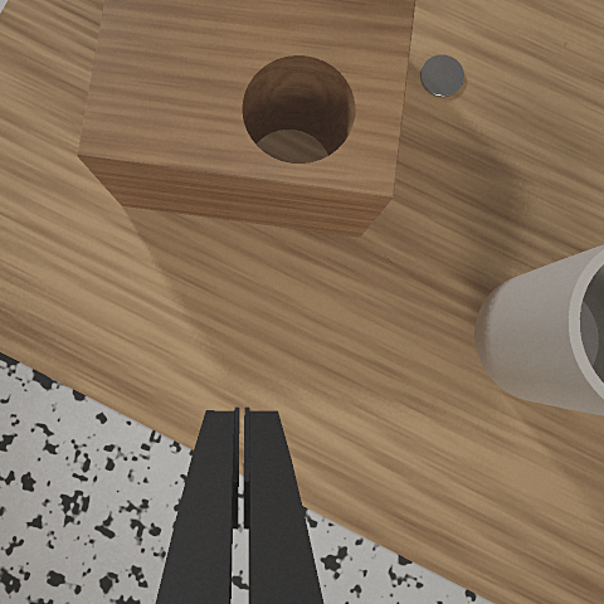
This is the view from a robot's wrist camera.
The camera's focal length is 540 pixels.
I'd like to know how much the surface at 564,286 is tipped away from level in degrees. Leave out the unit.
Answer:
89
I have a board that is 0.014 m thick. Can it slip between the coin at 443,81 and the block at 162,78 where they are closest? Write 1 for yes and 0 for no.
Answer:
1
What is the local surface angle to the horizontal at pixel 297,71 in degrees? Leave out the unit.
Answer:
90
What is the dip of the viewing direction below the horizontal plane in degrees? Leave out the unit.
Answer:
82
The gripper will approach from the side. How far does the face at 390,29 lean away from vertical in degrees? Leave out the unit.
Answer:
90
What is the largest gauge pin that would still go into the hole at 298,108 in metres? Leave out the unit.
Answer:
0.044
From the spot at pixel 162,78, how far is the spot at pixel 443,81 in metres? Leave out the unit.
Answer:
0.154
